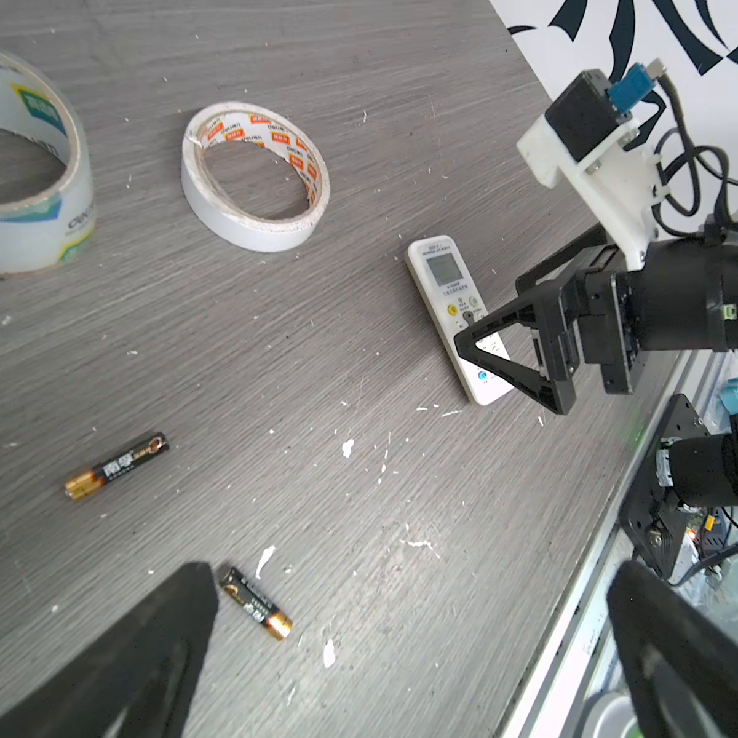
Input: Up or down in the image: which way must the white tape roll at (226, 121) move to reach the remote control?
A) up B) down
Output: B
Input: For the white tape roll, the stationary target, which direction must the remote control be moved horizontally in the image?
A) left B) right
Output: A
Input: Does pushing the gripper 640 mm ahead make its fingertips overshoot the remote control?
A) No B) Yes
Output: B
